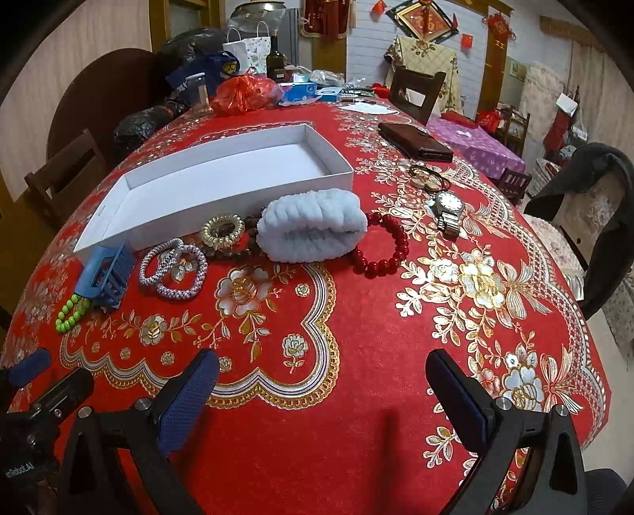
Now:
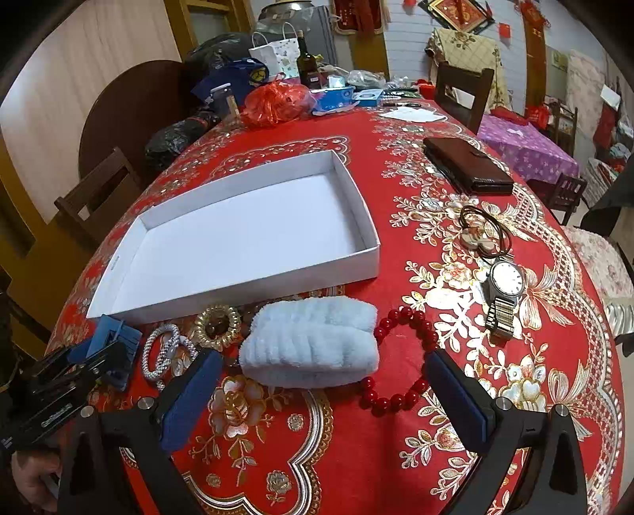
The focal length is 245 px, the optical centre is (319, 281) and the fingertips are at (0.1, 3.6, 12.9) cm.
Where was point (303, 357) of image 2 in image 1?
[317, 213]
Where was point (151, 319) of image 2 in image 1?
[148, 244]
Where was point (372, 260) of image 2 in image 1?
[348, 181]
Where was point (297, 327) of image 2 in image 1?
[307, 200]
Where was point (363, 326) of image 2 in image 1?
[354, 201]
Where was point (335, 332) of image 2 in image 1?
[336, 201]
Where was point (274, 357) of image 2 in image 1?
[294, 214]
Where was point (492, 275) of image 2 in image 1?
[438, 198]
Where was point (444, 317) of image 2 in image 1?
[405, 222]
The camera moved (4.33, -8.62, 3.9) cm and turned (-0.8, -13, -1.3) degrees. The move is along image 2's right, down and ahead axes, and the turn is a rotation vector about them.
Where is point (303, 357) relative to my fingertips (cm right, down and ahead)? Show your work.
Match in image 1: (317, 213)
Lens distortion: small
With the camera's turn undone = (317, 213) rotated by (0.8, 13, 1.3) degrees = (375, 208)
Disparity in y = 208 − 357 = -149 px
Pixels from centre = 208 − 281 = -73 px
Depth = (focal length × move down − pixels from centre × move ahead) ÷ disparity = (245 × (-8.62) − (-73) × 3.9) ÷ (-149) = (-2111.9 − (-284.7)) ÷ (-149) = -1827.2 ÷ (-149) = 12.3 cm
Right of the camera = (x − centre x) × depth ÷ focal length = (303 − 319) × 12.3 ÷ 245 = -0.8 cm
Down from the camera = (y − centre y) × depth ÷ focal length = (357 − 281) × 12.3 ÷ 245 = 3.8 cm
From the fingertips = (right, down, depth) − fingertips = (-0.8, 3.8, 12.3) − (0.1, 3.6, 12.9) = (-0.9, 0.2, -0.6) cm
Is that point where the fingertips would close? yes
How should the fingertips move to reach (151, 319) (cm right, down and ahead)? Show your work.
Match in image 1: (148, 244)
Lens distortion: too large to triangulate
Estimated depth ≈ 20.4 cm
Right of the camera ≈ -16.9 cm
Down from the camera ≈ 3.8 cm
From the fingertips = (right, down, depth) − fingertips = (-16.9, 3.8, 20.4) − (0.1, 3.6, 12.9) = (-17.0, 0.2, 7.5) cm
Is that point where the fingertips would close? no
